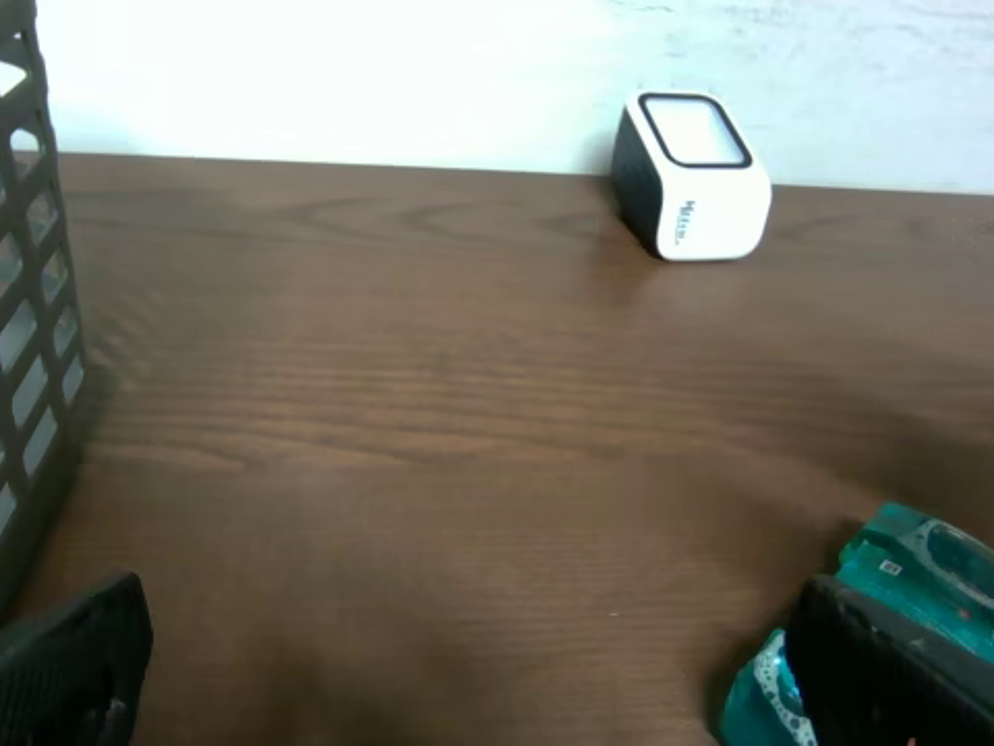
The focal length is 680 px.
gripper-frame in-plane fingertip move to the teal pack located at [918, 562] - 14.6 centimetres to the right / 7.5 centimetres down.
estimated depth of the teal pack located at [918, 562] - 21.3 centimetres.
